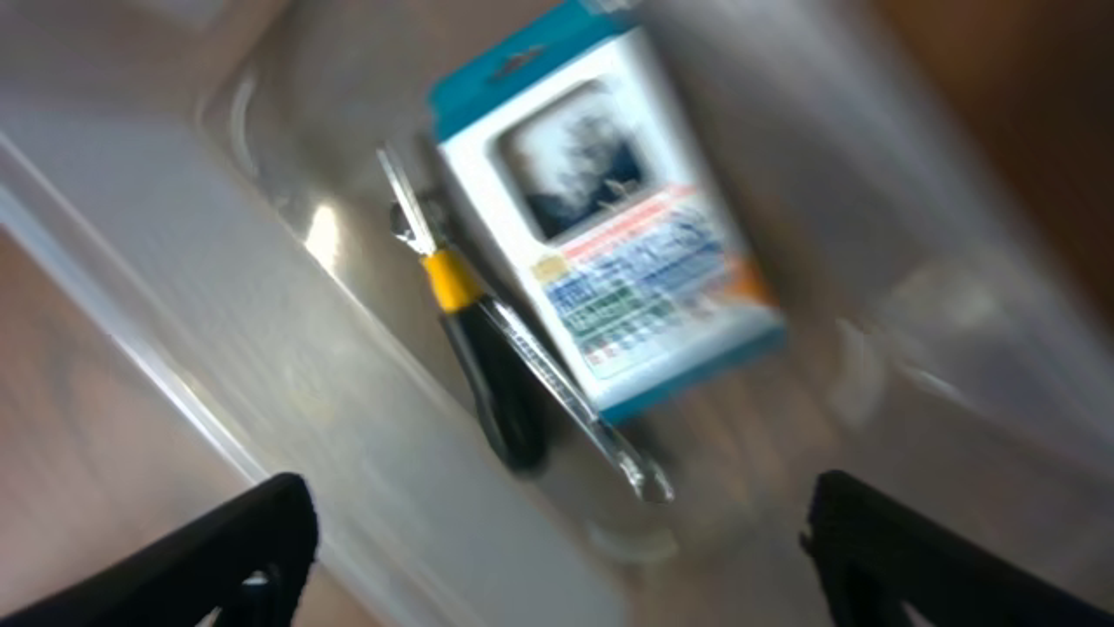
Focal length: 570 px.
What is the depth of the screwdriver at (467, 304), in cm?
23.9
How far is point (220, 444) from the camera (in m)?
0.270
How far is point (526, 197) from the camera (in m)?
0.213
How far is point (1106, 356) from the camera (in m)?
0.227
